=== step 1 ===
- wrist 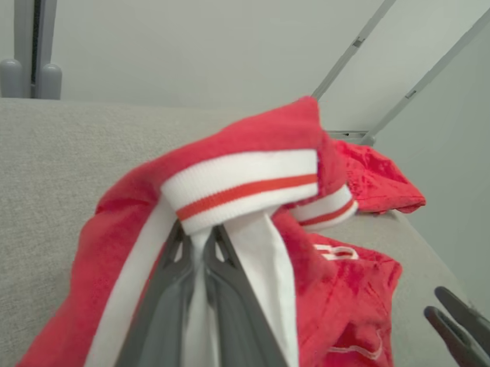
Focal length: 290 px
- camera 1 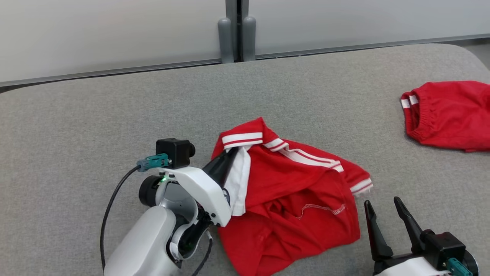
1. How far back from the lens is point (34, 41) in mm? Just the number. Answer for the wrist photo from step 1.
456
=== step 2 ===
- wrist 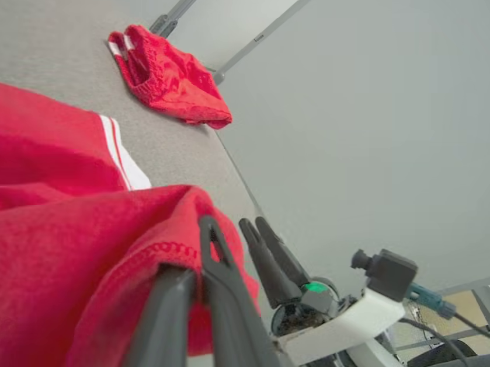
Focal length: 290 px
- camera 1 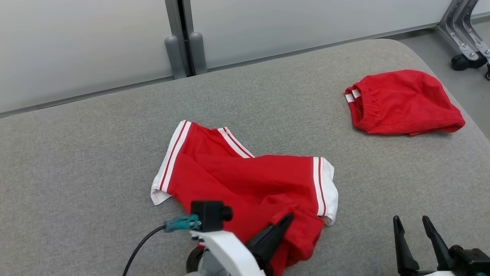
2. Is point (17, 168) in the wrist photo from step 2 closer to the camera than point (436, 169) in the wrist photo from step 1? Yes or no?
Yes.
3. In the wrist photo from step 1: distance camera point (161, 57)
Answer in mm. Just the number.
640
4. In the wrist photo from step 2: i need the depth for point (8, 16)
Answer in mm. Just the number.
220
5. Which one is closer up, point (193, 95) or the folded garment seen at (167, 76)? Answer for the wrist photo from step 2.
folded garment seen at (167, 76)
